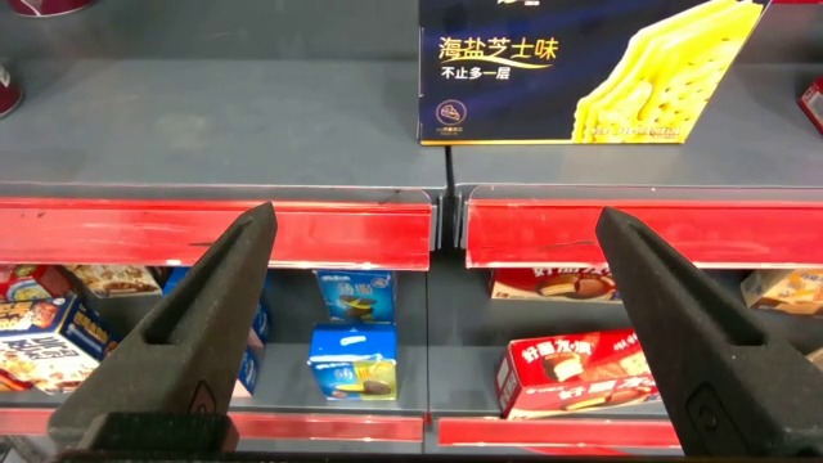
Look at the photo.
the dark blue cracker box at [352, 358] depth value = 466 mm
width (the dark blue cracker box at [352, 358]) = 96 mm
